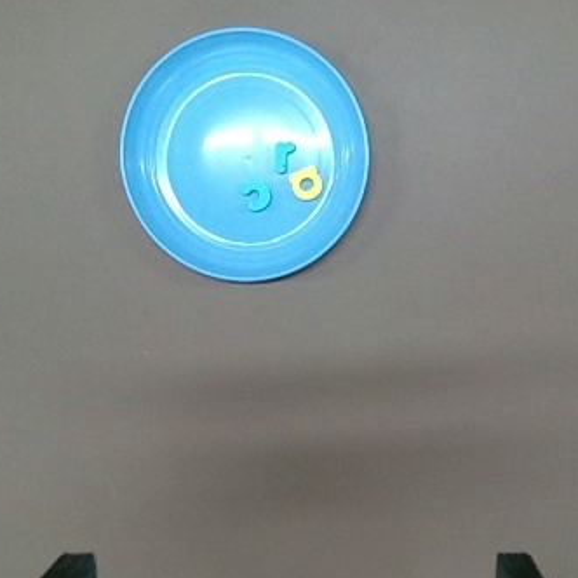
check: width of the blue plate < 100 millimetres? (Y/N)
N
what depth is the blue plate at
approximately 538 millimetres
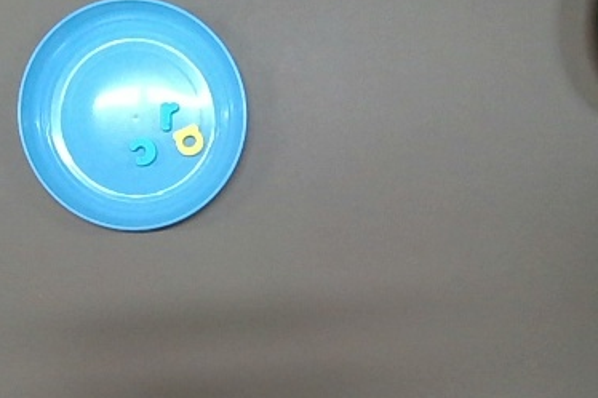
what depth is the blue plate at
approximately 555 millimetres
